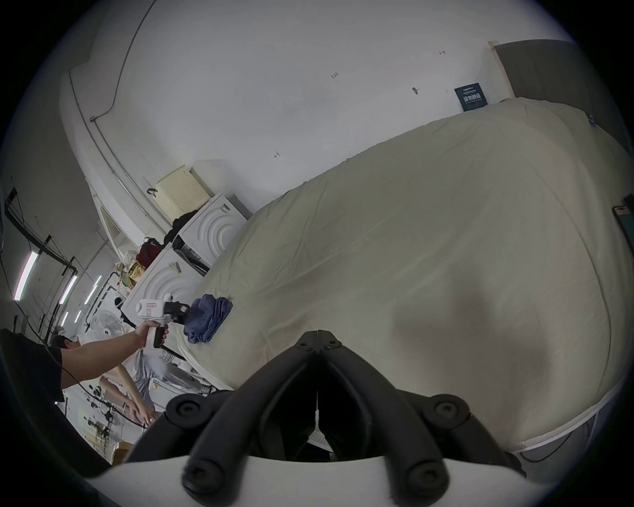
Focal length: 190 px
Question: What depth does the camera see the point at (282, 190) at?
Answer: 1.40 m.

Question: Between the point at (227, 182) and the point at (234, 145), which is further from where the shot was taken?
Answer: The point at (227, 182).

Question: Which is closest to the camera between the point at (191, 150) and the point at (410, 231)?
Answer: The point at (410, 231).

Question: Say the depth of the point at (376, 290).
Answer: 0.27 m.

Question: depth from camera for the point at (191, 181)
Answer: 1.41 m.

